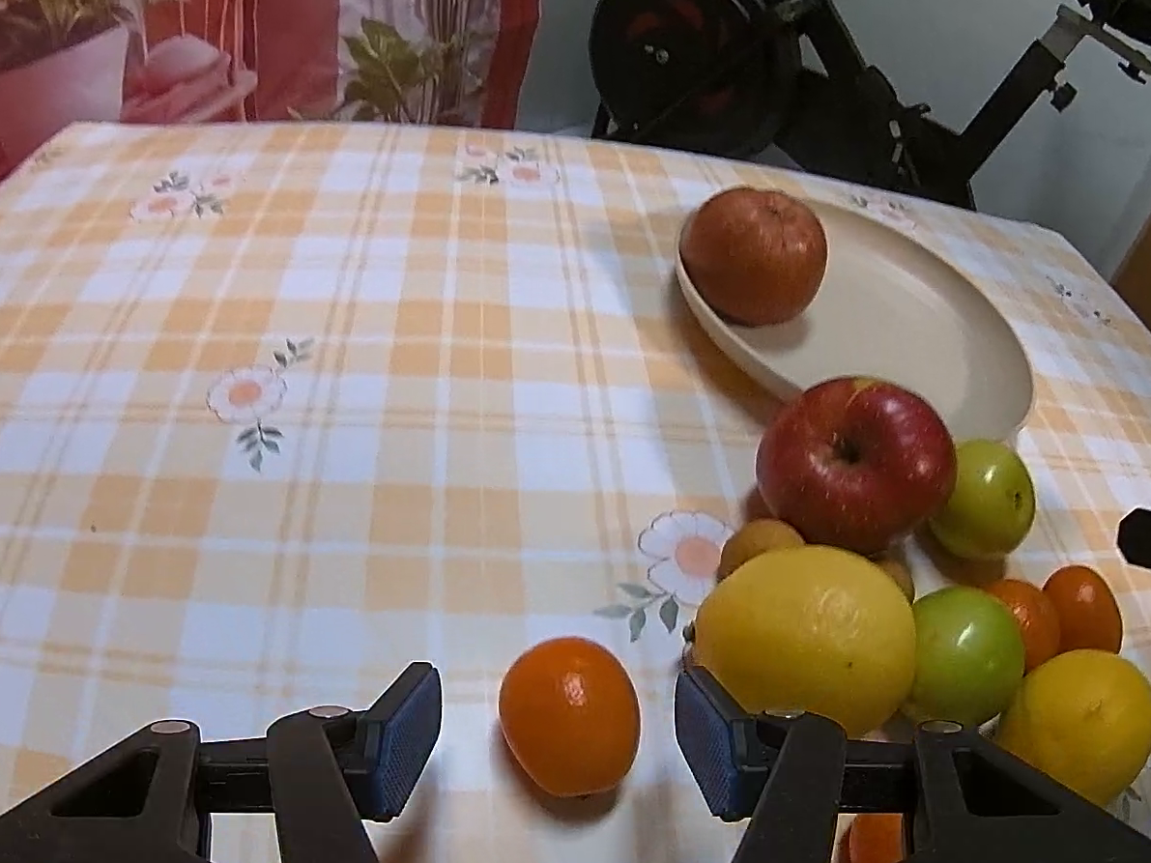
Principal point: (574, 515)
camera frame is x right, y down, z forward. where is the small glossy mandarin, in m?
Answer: (0.004, 0.050, 0.169)
